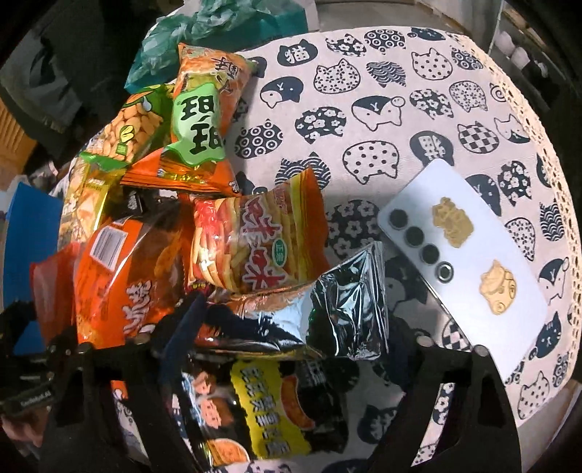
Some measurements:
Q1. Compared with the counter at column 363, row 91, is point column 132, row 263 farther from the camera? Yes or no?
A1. no

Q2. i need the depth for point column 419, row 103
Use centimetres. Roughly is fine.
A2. ~14 cm

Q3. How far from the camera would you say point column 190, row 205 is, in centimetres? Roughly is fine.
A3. ~12 cm

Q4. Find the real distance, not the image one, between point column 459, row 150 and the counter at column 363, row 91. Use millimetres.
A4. ~93 mm

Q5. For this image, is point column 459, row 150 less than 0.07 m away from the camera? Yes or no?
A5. no

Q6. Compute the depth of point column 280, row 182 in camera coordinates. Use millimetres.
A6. ~161 mm

